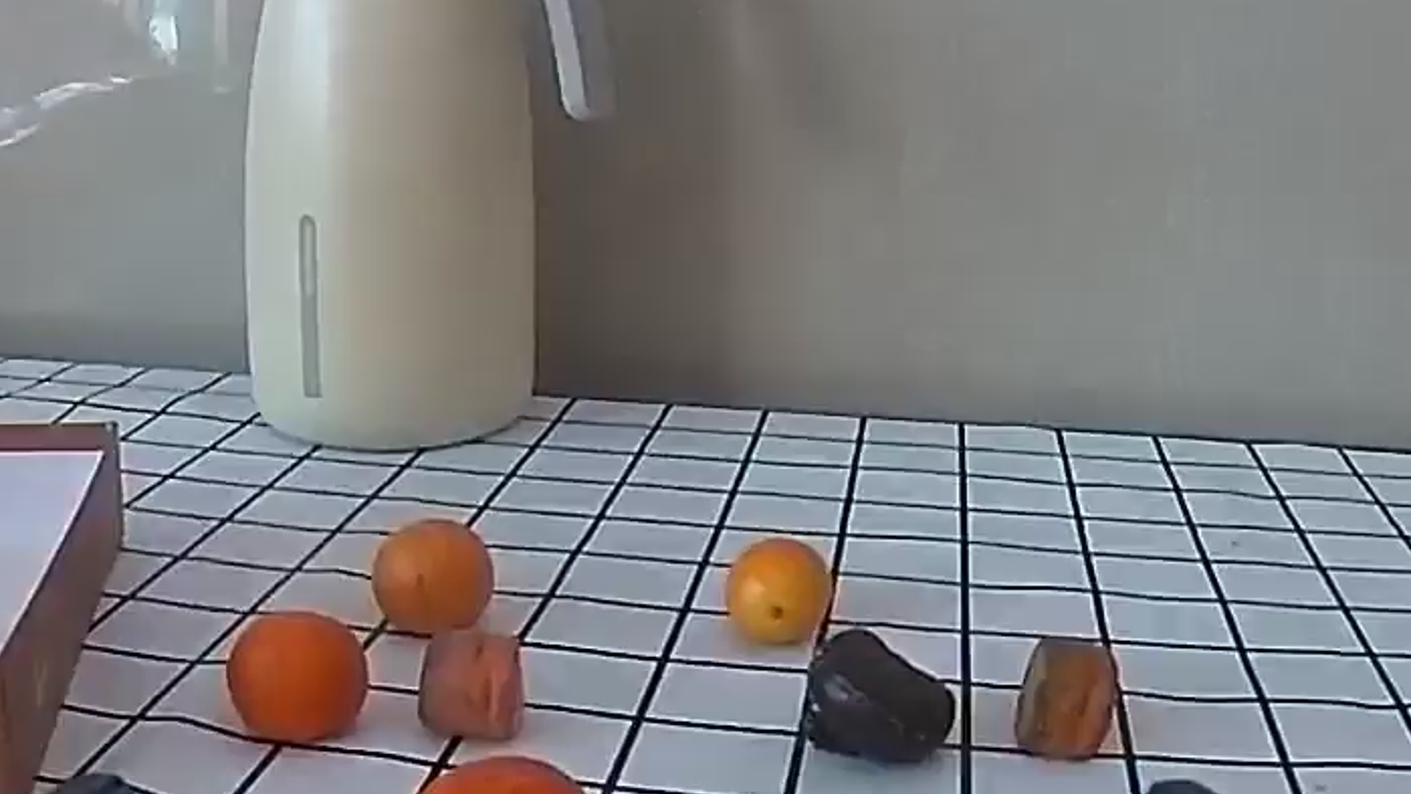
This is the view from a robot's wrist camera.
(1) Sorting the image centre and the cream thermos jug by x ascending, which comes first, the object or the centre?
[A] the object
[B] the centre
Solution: A
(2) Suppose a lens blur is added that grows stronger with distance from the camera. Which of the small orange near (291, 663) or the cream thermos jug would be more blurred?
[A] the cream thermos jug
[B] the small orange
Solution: A
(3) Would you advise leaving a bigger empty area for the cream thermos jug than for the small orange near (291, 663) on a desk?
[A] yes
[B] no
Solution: A
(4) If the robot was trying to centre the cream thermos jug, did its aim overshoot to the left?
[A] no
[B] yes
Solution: A
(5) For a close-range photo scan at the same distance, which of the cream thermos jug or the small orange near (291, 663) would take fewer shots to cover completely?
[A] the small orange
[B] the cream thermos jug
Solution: A
